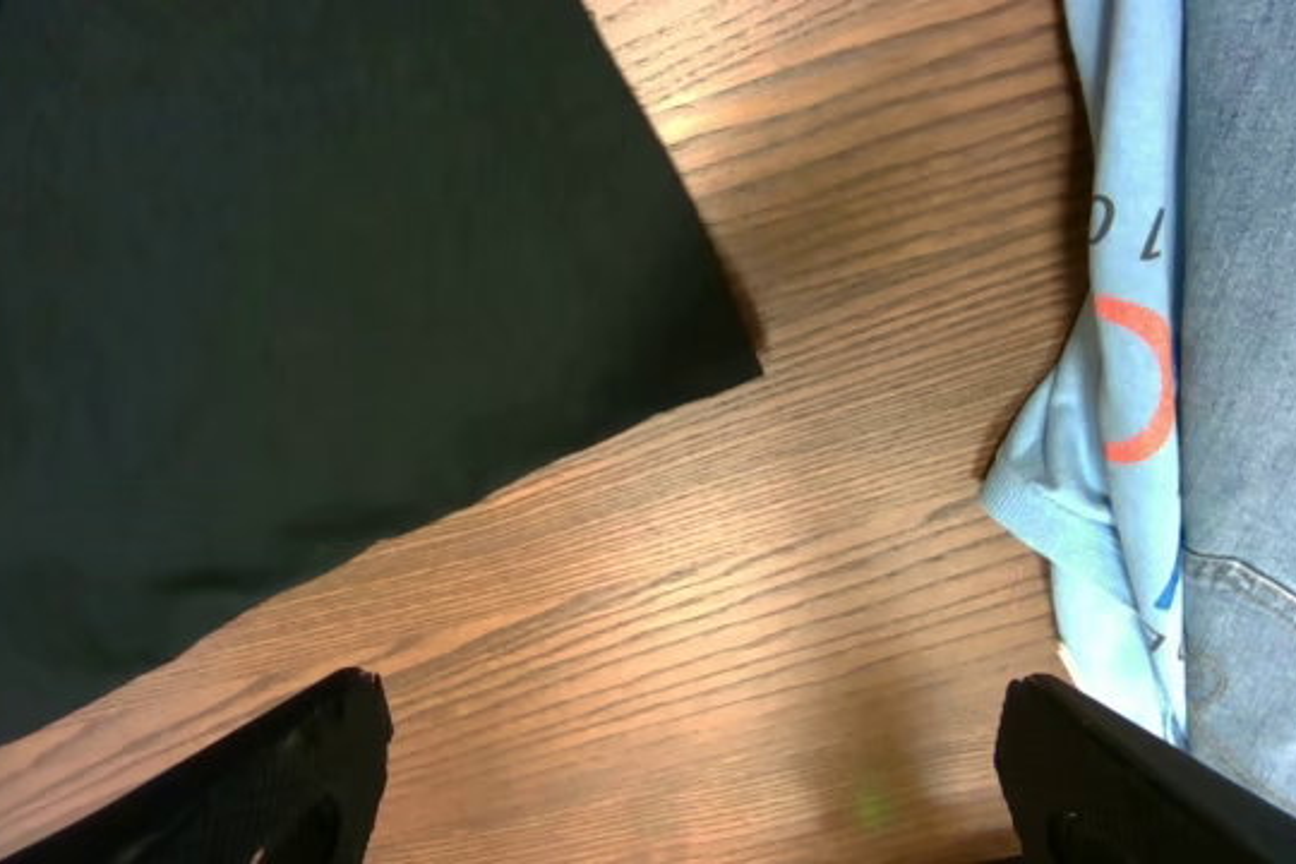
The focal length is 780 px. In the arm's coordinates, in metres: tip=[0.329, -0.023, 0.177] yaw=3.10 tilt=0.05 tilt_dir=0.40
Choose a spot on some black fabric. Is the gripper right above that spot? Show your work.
Black fabric: at (327, 279)
Where the gripper would land: (721, 291)
Offset right in the image ≈ -0.137 m
Offset up in the image ≈ 0.000 m
Image right, in the arm's axes = (cos(yaw), sin(yaw)) = (cos(3.10), sin(3.10)) = (-0.999, 0.042)
Image up, in the arm's axes = (-sin(yaw), cos(yaw)) = (-0.042, -0.999)
Move = offset right × image right + offset up × image up = -0.137 × (-0.999, 0.042) + 0.000 × (-0.042, -0.999) = (0.137, -0.006) m
Target = tip + move = (0.329, -0.023) + (0.137, -0.006) = (0.466, -0.029) m
Distance to move = √(0.137² + (-0.006)²) = 0.137 m
Lined up (within 0.02 m)? 0.137 ≥ 0.02, so no
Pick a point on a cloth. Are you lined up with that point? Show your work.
Cloth: at (1078, 493)
Where the gripper would land: (721, 291)
Offset right in the image ≈ 0.121 m
Offset up in the image ≈ -0.059 m
Image right, in the arm's axes = (cos(yaw), sin(yaw)) = (cos(3.10), sin(3.10)) = (-0.999, 0.042)
Image up, in the arm's axes = (-sin(yaw), cos(yaw)) = (-0.042, -0.999)
Move = offset right × image right + offset up × image up = 0.121 × (-0.999, 0.042) + (-0.059) × (-0.042, -0.999) = (-0.118, 0.064) m
Target = tip + move = (0.329, -0.023) + (-0.118, 0.064) = (0.211, 0.041) m
Distance to move = √((-0.118)² + 0.064²) = 0.134 m
Lined up (within 0.02 m)? 0.134 ≥ 0.02, so no
